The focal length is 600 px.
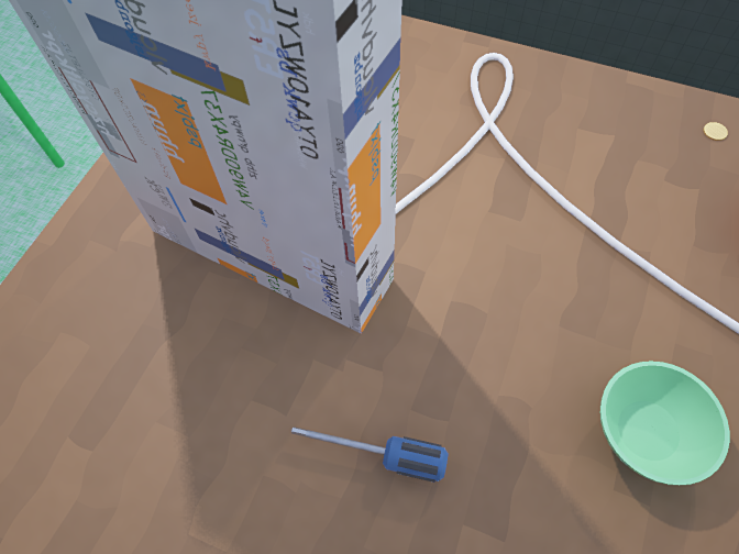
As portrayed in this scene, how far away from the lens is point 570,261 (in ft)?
1.557

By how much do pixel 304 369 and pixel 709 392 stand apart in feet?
0.903

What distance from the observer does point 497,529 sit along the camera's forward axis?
381 mm

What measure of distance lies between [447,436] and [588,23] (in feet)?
2.172

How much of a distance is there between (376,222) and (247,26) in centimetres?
15.2

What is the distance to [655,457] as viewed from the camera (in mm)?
397

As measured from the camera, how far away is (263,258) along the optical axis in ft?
1.385

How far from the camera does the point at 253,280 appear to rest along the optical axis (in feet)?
1.548

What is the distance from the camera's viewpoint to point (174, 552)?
0.379 meters

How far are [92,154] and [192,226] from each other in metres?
1.506

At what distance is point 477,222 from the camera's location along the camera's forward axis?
49.4 cm

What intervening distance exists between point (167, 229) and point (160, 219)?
0.012 meters

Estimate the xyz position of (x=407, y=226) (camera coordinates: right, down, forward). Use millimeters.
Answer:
(31, -41, 493)

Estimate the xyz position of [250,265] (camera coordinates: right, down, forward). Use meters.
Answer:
(-0.089, -0.009, 0.447)

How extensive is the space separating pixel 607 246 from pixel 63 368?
1.410 feet

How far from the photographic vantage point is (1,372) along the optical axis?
44.0cm

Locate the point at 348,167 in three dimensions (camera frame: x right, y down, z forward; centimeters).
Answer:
(-1.0, -5.1, 27.7)

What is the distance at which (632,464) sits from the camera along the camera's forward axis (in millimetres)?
370
